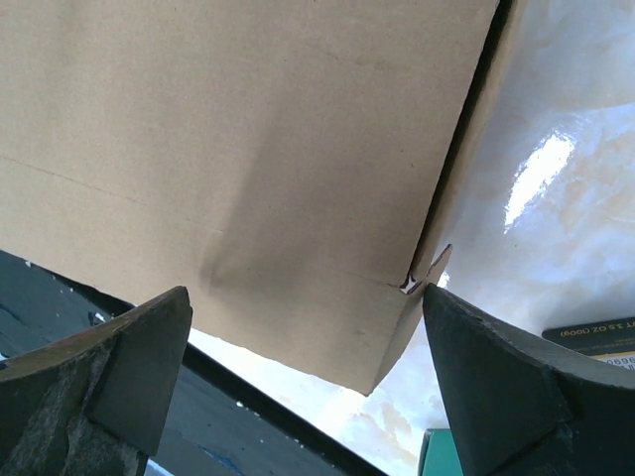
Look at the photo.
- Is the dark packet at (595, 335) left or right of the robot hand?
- Right, as far as I can tell.
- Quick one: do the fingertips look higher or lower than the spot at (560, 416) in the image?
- In the image, the fingertips appear higher than the spot at (560, 416).
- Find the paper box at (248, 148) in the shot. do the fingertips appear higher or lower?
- In the shot, the fingertips appear lower than the paper box at (248, 148).
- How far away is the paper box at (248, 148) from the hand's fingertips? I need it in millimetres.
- It's 61 millimetres.
